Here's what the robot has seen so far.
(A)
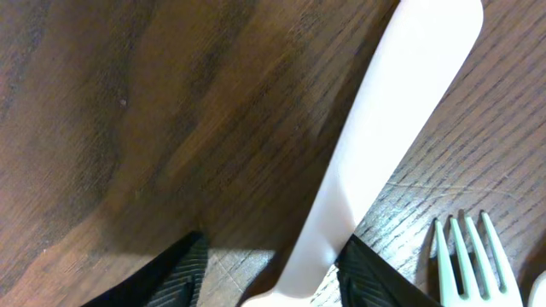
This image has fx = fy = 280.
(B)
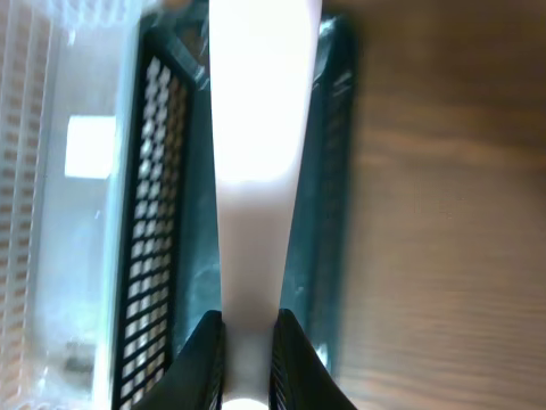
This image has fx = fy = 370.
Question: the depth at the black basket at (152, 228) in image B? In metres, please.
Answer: 0.232 metres

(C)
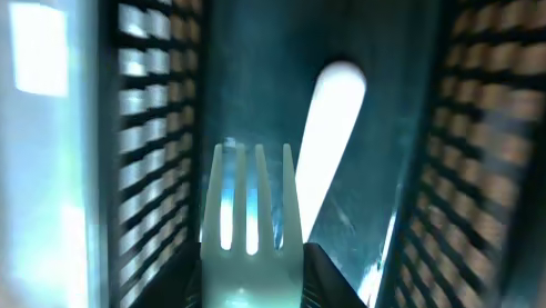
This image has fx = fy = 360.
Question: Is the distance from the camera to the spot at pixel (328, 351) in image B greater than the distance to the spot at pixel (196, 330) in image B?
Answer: yes

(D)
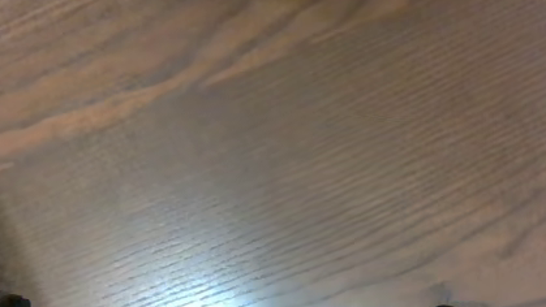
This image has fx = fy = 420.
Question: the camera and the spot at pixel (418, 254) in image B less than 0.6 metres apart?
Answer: yes

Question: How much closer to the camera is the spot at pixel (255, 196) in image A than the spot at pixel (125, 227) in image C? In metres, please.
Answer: 0.031 metres

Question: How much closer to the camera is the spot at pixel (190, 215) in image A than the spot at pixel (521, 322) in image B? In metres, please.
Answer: 0.173 metres

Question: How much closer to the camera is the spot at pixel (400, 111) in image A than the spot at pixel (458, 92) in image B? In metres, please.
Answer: 0.192 metres

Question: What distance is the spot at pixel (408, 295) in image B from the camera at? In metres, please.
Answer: 0.273 metres

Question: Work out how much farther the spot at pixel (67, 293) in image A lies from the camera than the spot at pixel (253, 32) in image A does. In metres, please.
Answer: 0.025 metres

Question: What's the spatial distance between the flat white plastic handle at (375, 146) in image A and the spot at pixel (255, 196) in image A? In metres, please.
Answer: 0.041 metres

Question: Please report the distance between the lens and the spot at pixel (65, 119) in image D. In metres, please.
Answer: 0.272 metres

